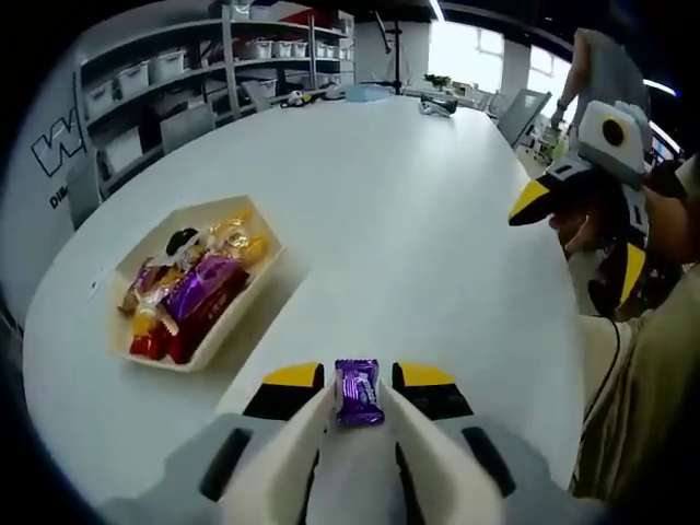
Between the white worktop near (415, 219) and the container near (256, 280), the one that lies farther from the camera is the white worktop.
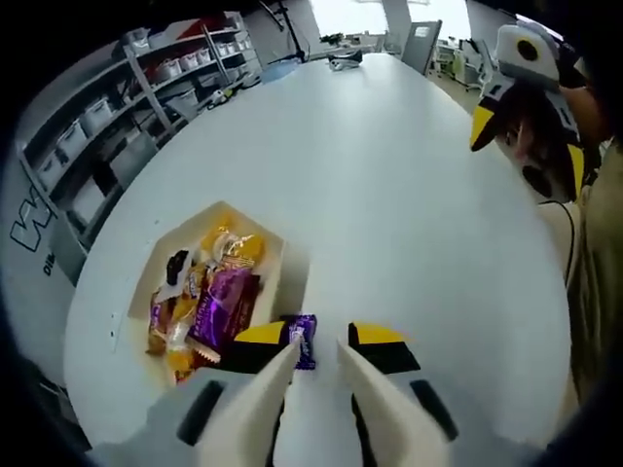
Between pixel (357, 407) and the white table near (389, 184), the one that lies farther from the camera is the white table near (389, 184).
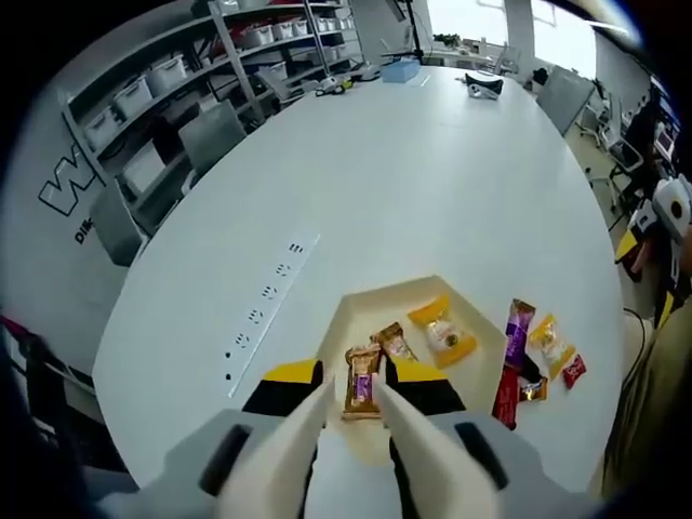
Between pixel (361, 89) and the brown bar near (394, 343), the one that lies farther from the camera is pixel (361, 89).
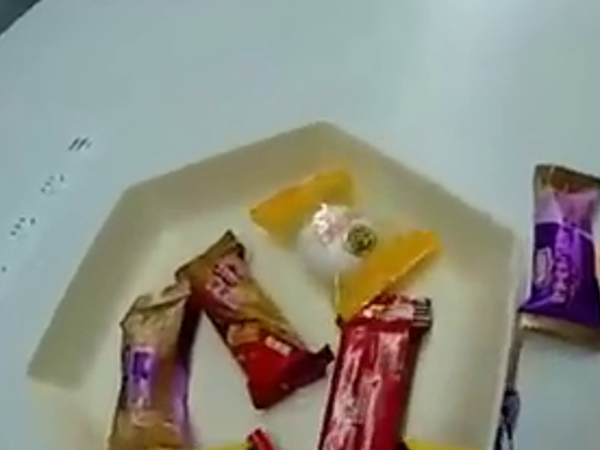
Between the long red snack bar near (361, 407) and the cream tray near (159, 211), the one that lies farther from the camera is the cream tray.
